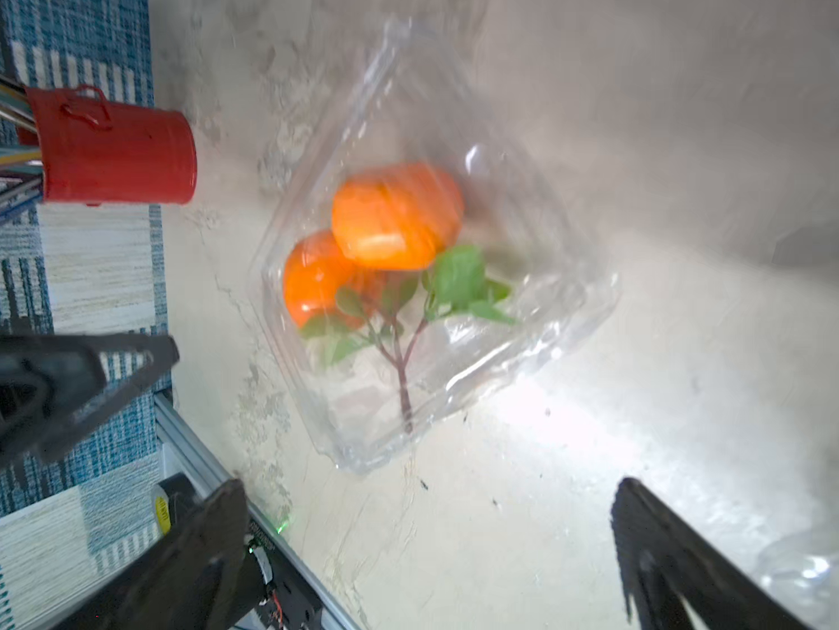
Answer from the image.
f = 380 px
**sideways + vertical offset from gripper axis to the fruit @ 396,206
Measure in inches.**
0.7 inches left, 1.6 inches up

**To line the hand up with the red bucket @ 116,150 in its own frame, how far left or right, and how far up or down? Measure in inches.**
11.4 inches left, 1.6 inches up

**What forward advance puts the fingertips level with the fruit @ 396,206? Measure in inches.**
Approx. 4.5 inches

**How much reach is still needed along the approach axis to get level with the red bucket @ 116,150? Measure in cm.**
Approx. 29.5 centimeters

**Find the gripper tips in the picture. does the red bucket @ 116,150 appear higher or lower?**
Higher

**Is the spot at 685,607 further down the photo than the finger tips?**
Yes

